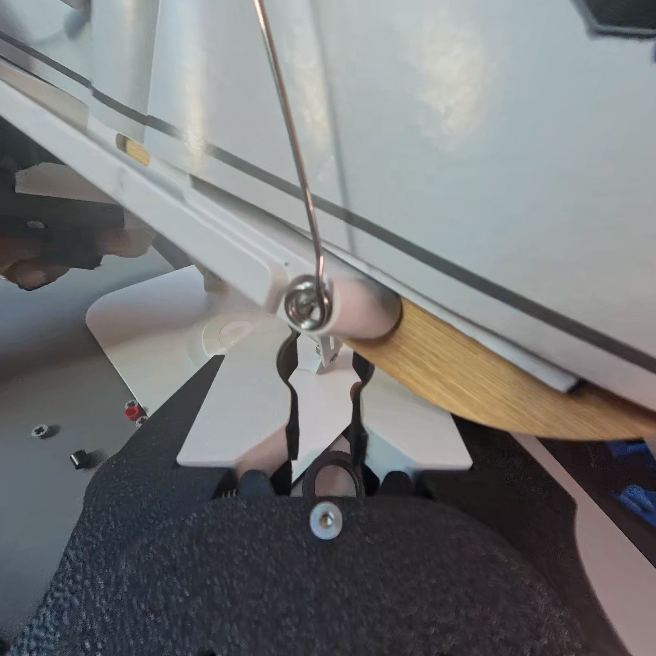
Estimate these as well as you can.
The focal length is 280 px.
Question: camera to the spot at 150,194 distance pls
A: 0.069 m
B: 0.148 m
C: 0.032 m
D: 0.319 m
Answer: A

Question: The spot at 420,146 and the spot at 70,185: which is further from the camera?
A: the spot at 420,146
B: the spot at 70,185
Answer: B

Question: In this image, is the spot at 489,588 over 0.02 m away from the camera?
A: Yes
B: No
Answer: A

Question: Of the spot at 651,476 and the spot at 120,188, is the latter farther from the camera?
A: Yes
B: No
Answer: B

